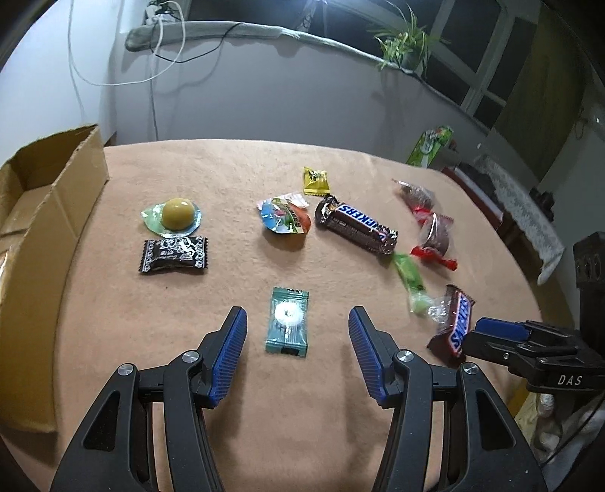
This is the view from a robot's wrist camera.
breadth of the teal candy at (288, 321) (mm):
24
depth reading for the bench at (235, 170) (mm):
230
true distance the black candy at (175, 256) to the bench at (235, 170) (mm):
127
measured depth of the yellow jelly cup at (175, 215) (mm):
158
